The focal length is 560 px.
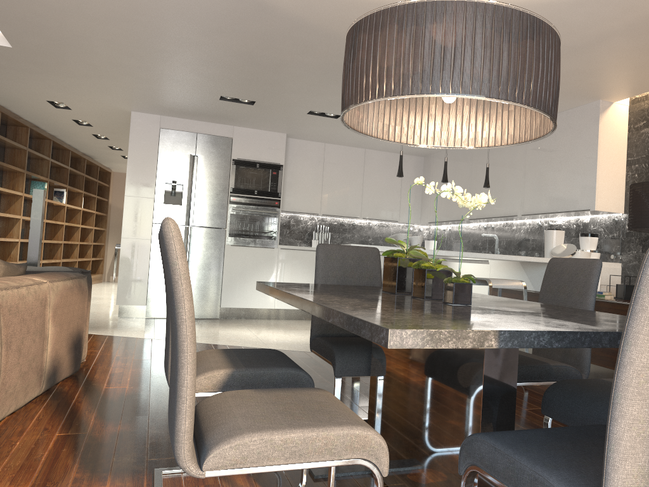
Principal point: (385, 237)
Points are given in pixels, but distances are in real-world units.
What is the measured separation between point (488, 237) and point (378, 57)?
5.71 m

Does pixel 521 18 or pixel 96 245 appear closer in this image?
pixel 521 18

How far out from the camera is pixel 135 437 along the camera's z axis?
8.53ft

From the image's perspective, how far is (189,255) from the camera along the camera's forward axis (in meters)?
7.06

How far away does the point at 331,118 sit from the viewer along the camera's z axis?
6.53 meters

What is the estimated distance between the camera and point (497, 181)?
6651mm

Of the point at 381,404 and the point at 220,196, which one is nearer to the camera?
the point at 381,404

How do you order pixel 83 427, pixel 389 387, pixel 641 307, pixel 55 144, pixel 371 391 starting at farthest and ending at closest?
1. pixel 55 144
2. pixel 83 427
3. pixel 371 391
4. pixel 389 387
5. pixel 641 307

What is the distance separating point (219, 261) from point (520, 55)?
19.8 feet

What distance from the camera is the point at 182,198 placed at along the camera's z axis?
22.9 ft

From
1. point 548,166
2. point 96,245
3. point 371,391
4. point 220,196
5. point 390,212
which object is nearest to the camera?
point 371,391

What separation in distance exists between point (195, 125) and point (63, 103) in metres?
1.54

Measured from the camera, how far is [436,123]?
2.09 meters

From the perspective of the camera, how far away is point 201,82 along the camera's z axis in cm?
541

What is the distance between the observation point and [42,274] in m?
3.31

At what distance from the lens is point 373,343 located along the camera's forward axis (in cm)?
243

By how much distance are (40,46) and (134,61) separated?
723mm

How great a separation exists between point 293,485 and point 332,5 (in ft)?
9.27

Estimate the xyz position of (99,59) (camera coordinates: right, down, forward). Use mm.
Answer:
(-2529, -1574, 4932)

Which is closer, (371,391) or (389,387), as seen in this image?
(389,387)

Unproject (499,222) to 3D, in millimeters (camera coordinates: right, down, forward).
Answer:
(1449, -193, 7133)

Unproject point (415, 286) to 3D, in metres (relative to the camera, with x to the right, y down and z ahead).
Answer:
(0.11, 0.18, 2.13)

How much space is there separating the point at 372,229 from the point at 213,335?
11.3 ft
